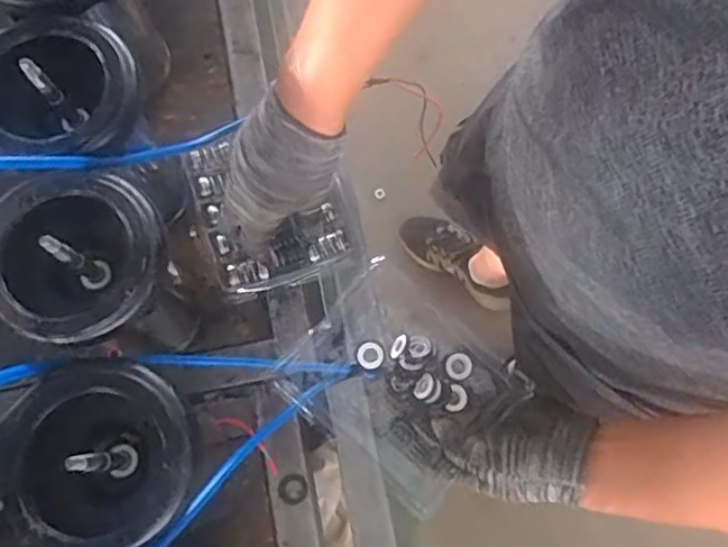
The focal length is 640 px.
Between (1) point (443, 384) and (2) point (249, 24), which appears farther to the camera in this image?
(2) point (249, 24)

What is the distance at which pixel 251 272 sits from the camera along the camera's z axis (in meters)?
0.60

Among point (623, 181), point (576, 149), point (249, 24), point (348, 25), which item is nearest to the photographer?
point (623, 181)

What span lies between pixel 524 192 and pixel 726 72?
162 millimetres

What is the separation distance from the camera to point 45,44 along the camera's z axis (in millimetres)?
476

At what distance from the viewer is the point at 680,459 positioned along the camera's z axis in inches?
17.92

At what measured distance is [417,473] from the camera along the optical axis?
540 mm

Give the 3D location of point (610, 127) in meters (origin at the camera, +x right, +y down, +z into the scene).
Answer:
(0.120, -0.071, 0.311)

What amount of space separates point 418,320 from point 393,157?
38.1 cm

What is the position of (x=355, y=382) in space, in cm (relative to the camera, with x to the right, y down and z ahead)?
(-0.8, 9.4, 55.7)

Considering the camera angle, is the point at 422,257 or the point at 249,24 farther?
the point at 422,257

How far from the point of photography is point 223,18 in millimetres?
679

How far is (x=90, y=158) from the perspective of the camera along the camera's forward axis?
0.45 m

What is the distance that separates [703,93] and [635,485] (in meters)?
0.31

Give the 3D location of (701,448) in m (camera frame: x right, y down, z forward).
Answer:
(0.239, 0.124, 0.454)

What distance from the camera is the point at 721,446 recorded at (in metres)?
0.45

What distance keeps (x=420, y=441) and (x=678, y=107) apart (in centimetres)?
36.1

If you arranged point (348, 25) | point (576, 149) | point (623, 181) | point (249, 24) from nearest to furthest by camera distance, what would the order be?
point (623, 181)
point (576, 149)
point (348, 25)
point (249, 24)

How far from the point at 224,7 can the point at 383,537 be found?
55.2cm

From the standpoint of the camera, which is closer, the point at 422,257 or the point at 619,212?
the point at 619,212

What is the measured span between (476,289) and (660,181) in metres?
1.06

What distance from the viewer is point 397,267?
1.53 m

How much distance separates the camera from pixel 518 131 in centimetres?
41.6
